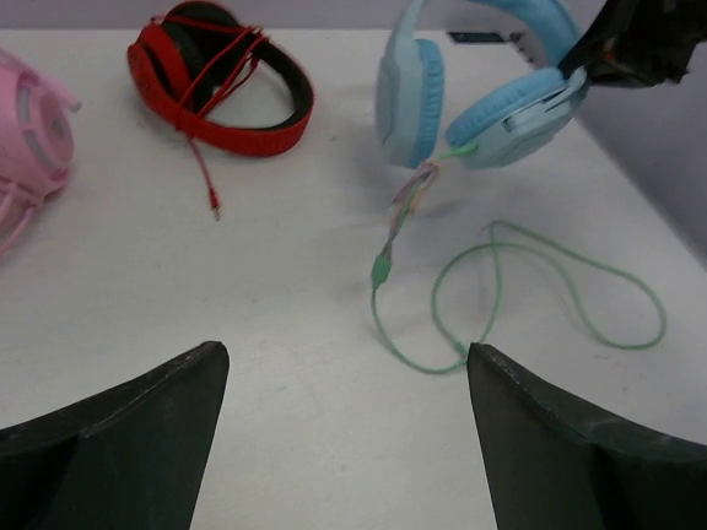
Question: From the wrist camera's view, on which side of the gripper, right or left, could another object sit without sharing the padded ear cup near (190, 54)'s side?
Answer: Right.

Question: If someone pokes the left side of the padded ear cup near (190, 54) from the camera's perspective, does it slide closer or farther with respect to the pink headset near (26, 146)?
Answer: Farther.

